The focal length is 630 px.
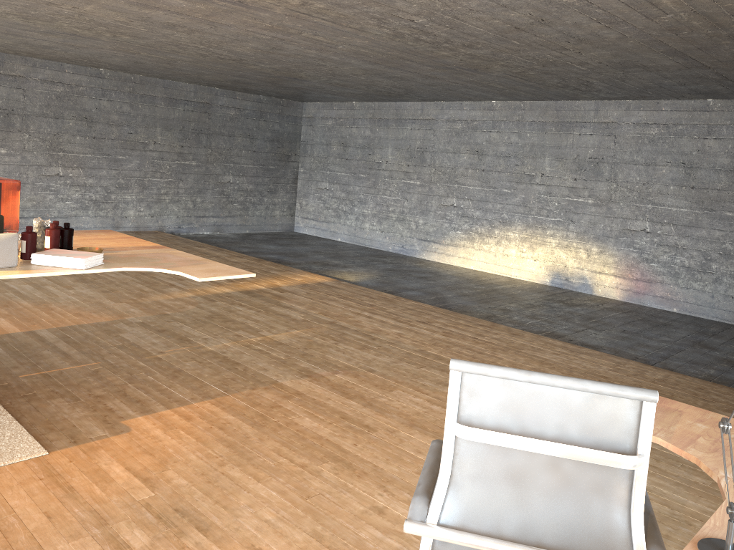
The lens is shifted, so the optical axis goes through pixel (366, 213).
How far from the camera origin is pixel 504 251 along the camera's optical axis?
944cm

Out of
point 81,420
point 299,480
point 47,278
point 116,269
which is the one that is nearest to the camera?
point 299,480

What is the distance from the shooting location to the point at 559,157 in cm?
884

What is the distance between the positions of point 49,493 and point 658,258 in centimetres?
731

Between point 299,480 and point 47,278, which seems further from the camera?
point 47,278

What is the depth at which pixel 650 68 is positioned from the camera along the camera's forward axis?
582 cm

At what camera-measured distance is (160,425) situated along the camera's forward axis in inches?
129

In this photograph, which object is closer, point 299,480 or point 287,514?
point 287,514

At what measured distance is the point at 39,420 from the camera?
320 cm

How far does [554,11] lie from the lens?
13.5ft

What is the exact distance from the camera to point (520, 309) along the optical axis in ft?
23.7

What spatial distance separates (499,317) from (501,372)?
5464 millimetres

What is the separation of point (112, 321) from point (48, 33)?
348 centimetres

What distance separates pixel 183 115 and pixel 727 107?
807cm

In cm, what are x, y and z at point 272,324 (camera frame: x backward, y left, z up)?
(-537, 81, -94)

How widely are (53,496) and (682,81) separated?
636 centimetres

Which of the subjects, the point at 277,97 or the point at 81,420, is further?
the point at 277,97

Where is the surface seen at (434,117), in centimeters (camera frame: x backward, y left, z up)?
(-1035, -111, 157)

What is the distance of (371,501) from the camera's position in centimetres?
270

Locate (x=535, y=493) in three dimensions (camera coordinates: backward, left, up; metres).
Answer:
(-1.41, -0.38, -0.63)

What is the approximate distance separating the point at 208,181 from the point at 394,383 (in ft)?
25.8

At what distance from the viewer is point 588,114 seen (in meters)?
8.55

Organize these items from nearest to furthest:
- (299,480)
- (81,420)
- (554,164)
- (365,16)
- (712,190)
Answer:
(299,480), (81,420), (365,16), (712,190), (554,164)
